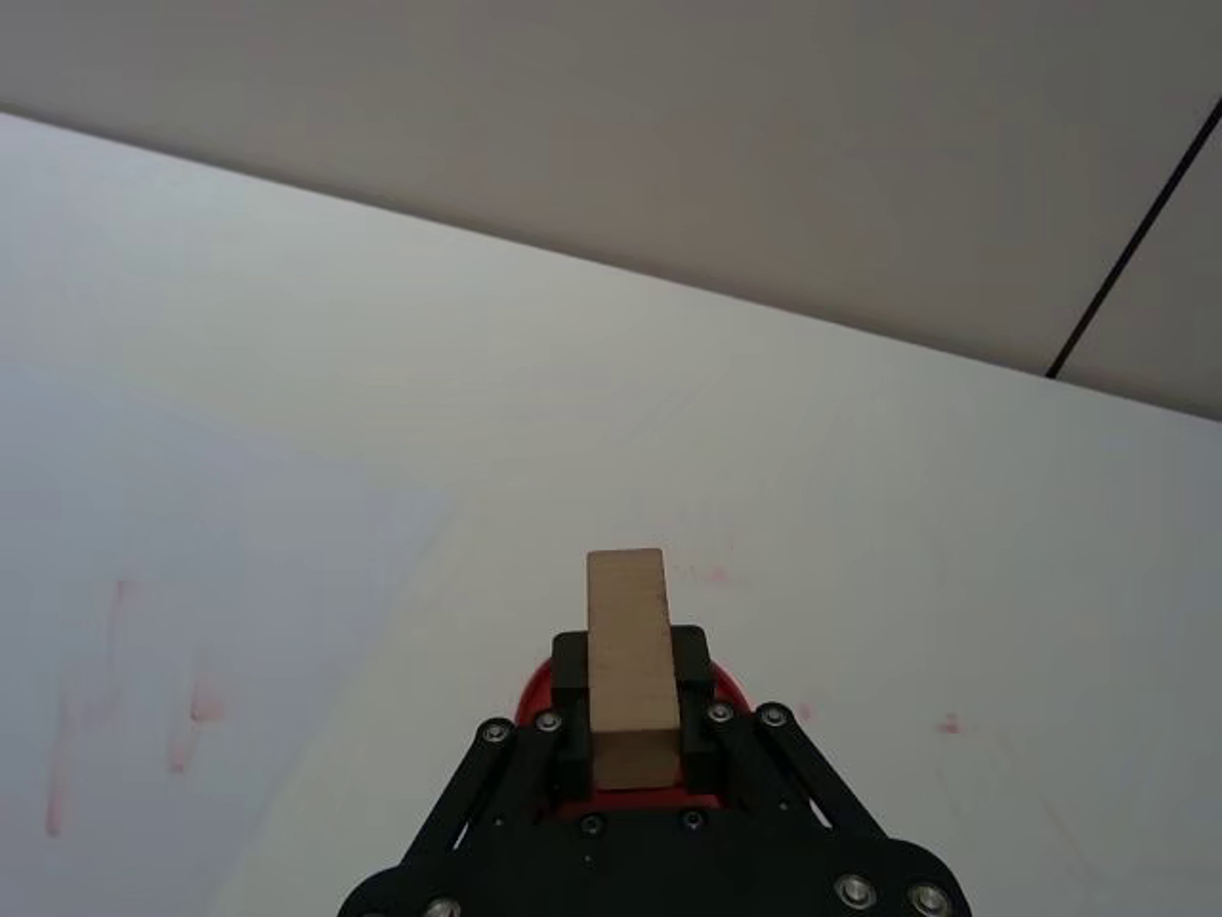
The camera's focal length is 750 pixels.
narrower than 30 mm, the stamp? Yes or no?
yes
length the stamp please
51 mm
depth of the stamp
161 mm
